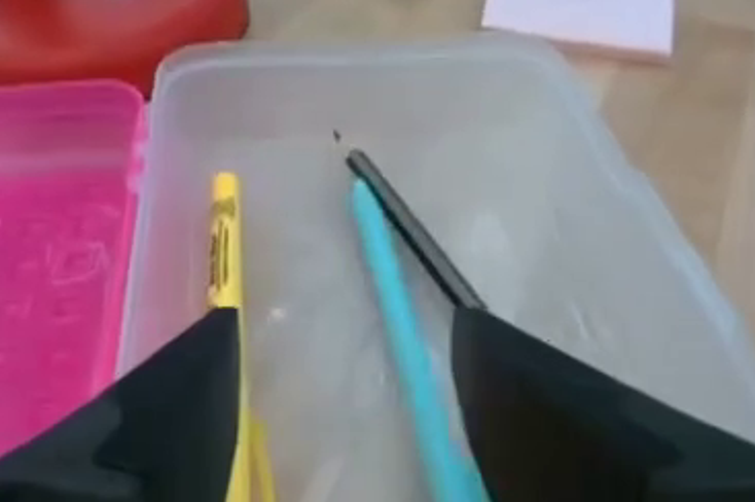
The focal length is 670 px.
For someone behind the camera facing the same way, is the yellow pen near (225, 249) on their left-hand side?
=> yes
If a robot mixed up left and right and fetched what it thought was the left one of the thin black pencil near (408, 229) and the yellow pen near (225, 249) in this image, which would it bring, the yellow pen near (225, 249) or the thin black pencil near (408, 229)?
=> the thin black pencil
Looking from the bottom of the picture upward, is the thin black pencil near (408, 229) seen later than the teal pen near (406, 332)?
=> yes
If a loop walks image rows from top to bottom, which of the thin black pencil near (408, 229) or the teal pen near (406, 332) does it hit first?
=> the thin black pencil
